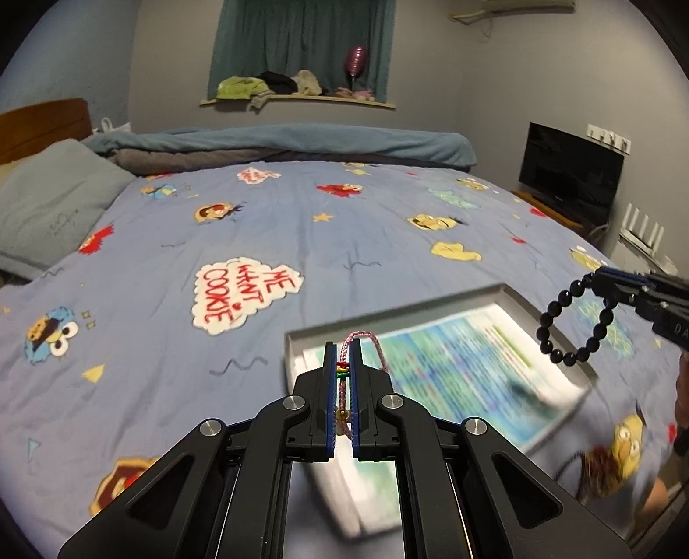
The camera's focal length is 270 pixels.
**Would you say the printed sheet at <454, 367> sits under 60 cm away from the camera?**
Yes.

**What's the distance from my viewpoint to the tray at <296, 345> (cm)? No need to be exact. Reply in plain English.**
The depth of the tray at <296, 345> is 26 cm.

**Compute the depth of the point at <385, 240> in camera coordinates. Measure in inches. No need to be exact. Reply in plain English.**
Relative to the camera, the point at <385, 240> sits at a depth of 19 in.

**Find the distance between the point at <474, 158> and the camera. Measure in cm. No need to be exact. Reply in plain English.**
From where the picture was taken, the point at <474, 158> is about 113 cm away.

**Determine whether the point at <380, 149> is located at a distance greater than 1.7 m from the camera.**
No.

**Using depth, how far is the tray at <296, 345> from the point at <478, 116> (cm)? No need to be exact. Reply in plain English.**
A string stretched from the tray at <296, 345> to the point at <478, 116> would measure 250 cm.

